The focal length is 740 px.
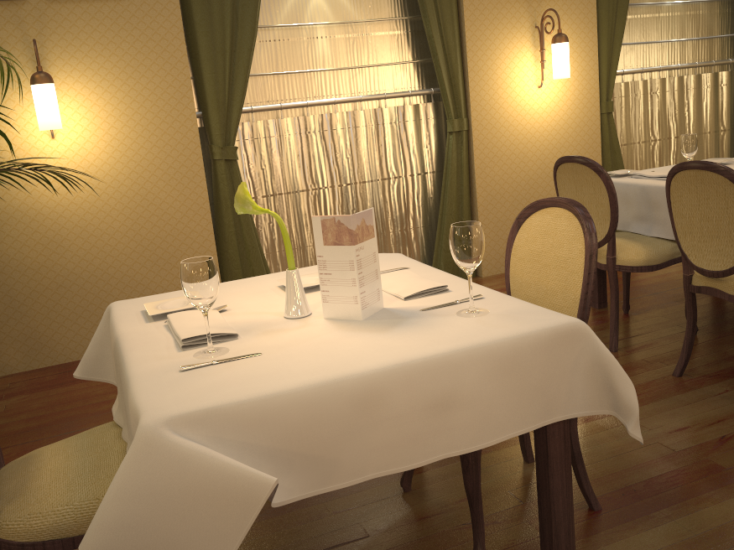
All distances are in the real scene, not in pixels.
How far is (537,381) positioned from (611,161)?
427 cm

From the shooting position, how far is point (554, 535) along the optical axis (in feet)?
6.17

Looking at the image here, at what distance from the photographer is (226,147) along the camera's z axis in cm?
450

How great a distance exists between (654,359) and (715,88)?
3572mm

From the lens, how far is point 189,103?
14.3 feet

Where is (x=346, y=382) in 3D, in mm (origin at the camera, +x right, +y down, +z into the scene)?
(-41, 222, 1538)

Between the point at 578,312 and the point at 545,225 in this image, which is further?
the point at 545,225

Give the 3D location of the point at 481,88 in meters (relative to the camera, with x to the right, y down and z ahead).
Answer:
(0.78, -1.27, 5.05)

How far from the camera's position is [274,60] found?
15.5 ft

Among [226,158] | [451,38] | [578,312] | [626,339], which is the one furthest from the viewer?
[451,38]

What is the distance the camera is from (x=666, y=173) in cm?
407

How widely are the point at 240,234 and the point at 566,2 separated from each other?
2.80 metres

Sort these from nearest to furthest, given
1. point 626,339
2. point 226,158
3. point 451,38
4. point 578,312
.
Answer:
point 578,312
point 626,339
point 226,158
point 451,38

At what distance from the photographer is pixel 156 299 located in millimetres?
2367

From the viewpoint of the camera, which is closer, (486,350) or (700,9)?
(486,350)

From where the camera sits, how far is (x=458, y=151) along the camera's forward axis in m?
5.11

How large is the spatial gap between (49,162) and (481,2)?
2.91 m

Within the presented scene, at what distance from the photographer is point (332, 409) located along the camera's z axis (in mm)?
1527

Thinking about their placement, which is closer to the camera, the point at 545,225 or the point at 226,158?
the point at 545,225

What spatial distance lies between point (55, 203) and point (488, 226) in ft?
9.26

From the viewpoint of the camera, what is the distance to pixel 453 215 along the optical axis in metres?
5.16

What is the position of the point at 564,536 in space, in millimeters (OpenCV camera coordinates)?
(504, 665, 1896)

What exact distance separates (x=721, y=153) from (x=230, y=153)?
4175 mm
